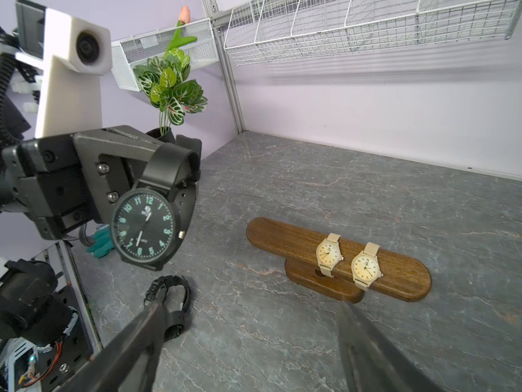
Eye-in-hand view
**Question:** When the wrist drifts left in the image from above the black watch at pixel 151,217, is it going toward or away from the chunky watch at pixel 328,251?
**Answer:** away from

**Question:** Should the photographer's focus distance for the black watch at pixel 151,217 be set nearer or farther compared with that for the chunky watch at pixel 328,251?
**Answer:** nearer

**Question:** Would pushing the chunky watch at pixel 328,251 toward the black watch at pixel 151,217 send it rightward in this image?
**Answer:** no

